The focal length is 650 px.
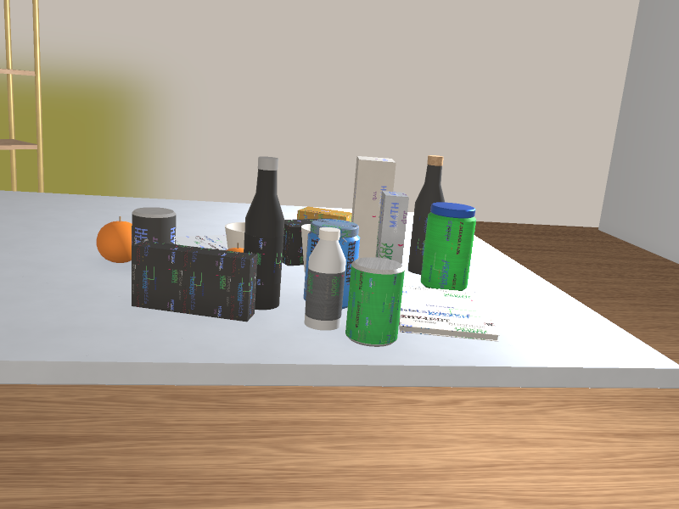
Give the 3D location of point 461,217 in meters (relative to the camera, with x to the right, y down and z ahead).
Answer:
(0.214, -0.065, 1.140)

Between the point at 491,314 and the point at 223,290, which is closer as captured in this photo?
the point at 223,290

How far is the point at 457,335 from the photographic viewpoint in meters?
0.955

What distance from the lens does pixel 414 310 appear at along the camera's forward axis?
1.026m

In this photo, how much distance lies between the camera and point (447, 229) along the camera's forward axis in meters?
1.142

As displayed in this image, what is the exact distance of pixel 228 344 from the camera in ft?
2.815

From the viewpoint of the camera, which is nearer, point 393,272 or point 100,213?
point 393,272

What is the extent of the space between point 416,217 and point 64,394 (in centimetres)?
150.4

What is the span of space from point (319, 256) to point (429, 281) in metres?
0.326

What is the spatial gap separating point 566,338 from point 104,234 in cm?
79.7

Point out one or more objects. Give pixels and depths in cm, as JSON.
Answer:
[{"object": "can", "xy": [374, 301], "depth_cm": 87.3}, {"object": "book", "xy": [446, 314], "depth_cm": 102.2}, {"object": "bottle", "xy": [325, 282], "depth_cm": 92.0}, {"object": "jar", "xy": [448, 246], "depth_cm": 114.8}]

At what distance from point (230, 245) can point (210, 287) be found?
249mm

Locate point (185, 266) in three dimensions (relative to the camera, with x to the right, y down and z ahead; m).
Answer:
(-0.223, 0.018, 0.942)

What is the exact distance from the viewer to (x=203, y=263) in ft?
3.072

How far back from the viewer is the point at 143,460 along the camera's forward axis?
1836 mm

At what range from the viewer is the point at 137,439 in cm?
194.1

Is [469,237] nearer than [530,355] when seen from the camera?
No

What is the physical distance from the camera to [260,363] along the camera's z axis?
2.653ft
